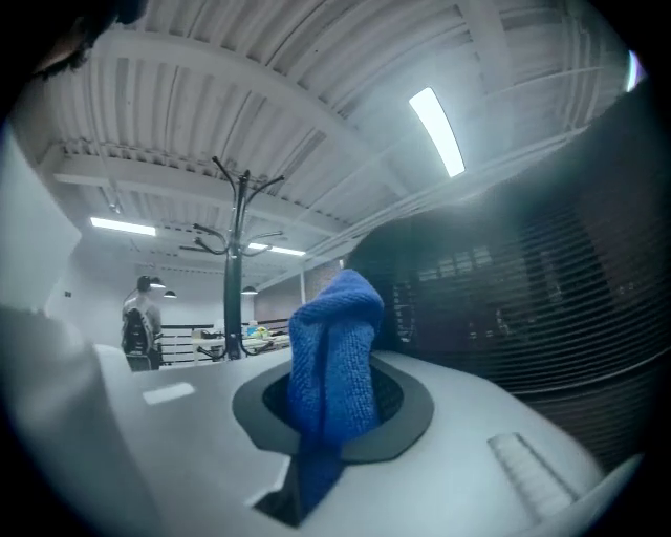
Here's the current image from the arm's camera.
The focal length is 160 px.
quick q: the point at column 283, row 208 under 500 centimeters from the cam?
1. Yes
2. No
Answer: 1
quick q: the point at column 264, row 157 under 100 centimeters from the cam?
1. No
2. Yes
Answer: 1
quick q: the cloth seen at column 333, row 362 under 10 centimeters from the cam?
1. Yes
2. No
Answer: 1
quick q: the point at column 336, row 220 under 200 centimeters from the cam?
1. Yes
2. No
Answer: 2
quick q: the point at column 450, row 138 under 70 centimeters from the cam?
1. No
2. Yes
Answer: 1
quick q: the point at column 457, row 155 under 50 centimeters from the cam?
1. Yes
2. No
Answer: 2
